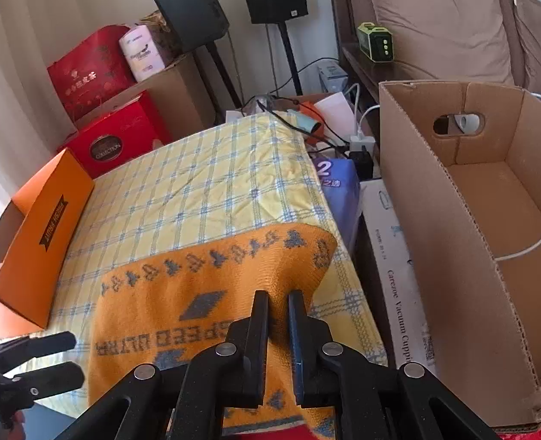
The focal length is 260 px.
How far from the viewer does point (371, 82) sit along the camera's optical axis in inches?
18.09

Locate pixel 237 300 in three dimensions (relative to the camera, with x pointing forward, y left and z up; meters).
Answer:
(0.149, 0.020, -0.047)

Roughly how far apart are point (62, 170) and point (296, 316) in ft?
1.404

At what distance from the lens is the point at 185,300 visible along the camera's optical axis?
0.161m

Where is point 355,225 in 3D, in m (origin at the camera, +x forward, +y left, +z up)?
(0.281, -0.094, -0.006)

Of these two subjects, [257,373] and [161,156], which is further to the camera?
[161,156]

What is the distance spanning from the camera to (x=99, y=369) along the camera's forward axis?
0.482 feet

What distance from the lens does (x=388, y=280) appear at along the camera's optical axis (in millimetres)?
258

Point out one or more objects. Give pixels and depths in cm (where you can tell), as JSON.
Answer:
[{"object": "orange knitted hat", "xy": [193, 310], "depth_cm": 15.8}, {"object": "orange carton", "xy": [42, 236]}, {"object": "open brown cardboard box", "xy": [497, 254]}, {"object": "blue check", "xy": [206, 184], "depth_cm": 31.0}]

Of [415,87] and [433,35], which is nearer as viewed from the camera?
[415,87]

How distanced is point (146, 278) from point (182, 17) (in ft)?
2.409

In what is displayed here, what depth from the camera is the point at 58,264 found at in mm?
278

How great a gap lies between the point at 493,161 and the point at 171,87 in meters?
0.747

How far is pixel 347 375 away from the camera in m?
0.064

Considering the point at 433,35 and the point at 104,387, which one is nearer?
the point at 104,387

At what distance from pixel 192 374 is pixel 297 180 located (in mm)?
225

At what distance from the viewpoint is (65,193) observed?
1.055 ft

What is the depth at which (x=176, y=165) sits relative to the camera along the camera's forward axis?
0.363m
